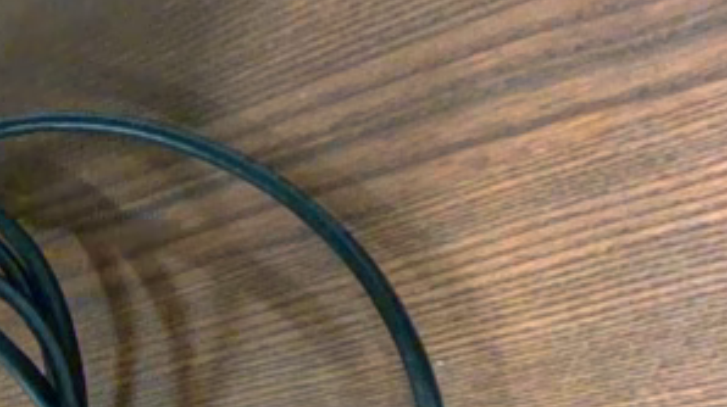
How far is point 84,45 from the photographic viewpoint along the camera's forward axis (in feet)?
0.760

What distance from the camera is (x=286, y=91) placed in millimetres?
205

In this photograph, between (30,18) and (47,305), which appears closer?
(47,305)

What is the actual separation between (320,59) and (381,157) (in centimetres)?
3.1

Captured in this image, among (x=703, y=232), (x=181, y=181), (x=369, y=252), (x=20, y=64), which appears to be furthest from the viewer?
(x=20, y=64)

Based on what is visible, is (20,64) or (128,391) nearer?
(128,391)

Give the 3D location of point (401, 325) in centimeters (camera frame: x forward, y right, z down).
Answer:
(17.8, 0.8, 2.8)

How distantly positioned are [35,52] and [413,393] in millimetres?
156

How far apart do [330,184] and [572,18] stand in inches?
2.63

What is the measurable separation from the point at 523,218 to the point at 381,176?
3.5cm

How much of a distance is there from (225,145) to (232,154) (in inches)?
0.55

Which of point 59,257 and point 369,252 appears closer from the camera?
point 369,252

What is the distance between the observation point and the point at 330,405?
0.192 meters

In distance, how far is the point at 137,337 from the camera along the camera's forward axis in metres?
0.215

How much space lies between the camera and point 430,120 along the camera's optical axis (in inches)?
7.47

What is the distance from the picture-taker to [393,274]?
189mm

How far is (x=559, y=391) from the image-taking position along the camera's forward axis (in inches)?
6.80

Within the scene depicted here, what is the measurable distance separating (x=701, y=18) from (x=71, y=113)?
0.519 ft

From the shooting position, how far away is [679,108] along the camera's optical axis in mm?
170

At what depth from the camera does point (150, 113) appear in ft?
0.724

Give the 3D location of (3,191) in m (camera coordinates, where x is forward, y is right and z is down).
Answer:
(0.239, -0.112, -0.004)

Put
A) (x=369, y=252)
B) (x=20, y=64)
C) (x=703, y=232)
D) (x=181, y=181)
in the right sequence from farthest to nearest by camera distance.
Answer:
1. (x=20, y=64)
2. (x=181, y=181)
3. (x=369, y=252)
4. (x=703, y=232)

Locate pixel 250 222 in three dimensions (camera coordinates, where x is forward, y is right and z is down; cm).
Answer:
(20.6, -3.0, 0.5)
